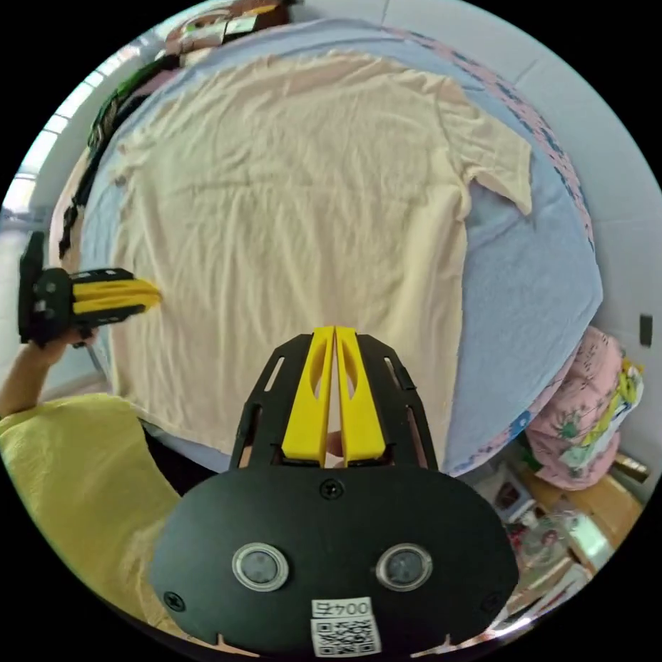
> In this picture, how far from the camera is the spot at column 480, row 297?
Options: 232 millimeters | 457 millimeters
232 millimeters
> how far away is the spot at column 292, row 249 from the spot at column 221, row 182
Options: 163 millimeters | 112 millimeters | 77 millimeters
163 millimeters
> How far does the spot at column 221, row 182 lie from the point of view of this shot?
Options: 105 millimeters | 319 millimeters | 221 millimeters | 152 millimeters
221 millimeters
> What is the direct line distance between the spot at column 269, row 217 and the spot at column 171, row 307?
Options: 356 millimeters | 199 millimeters | 112 millimeters | 63 millimeters
199 millimeters
> What is the depth value of the spot at column 255, row 367?
Options: 1154 millimeters | 2458 millimeters | 254 millimeters | 542 millimeters
254 millimeters
